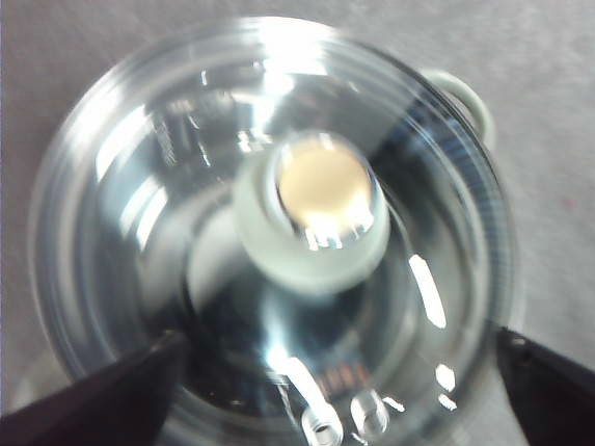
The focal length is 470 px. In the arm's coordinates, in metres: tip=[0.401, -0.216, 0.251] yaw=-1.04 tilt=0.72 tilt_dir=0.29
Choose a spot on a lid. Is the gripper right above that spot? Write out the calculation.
Lid: at (262, 189)
Where the gripper would land: (275, 390)
Gap right in the picture ≈ -0.022 m
Gap up in the picture ≈ 0.067 m
Picture right, in the arm's axes = (cos(yaw), sin(yaw)) = (cos(-1.04), sin(-1.04)) = (0.506, -0.862)
Picture up, in the arm's axes = (-sin(yaw), cos(yaw)) = (0.862, 0.506)
Move = gap right · picture right + gap up · picture up = -0.022 · (0.506, -0.862) + 0.067 · (0.862, 0.506) = (0.047, 0.053) m
New position = tip + move = (0.401, -0.216) + (0.047, 0.053) = (0.448, -0.163) m
Length of the move = √(0.047² + 0.053²) = 0.071 m
Lined up (within 0.02 m)? 0.071 ≥ 0.02, so no
